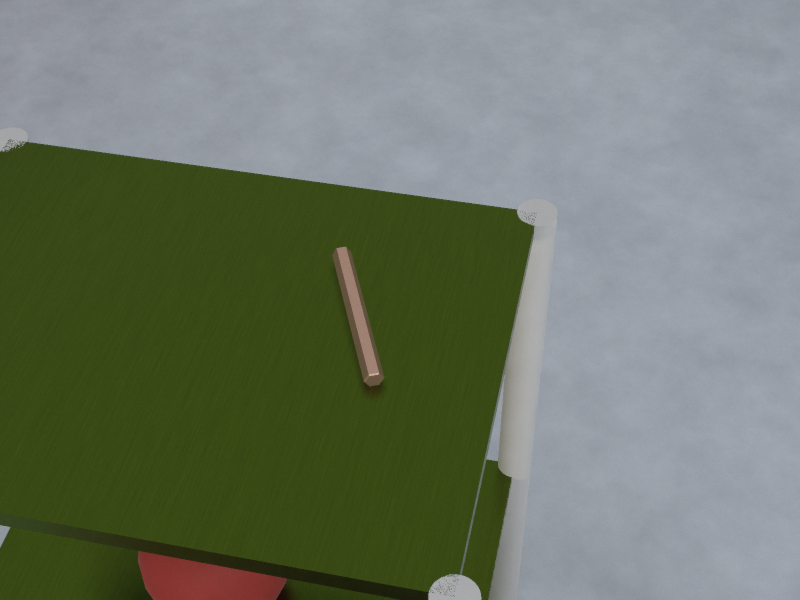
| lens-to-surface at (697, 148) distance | 135.8 cm. |
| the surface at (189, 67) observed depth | 146.3 cm. |
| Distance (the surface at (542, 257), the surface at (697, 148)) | 74.3 cm. |
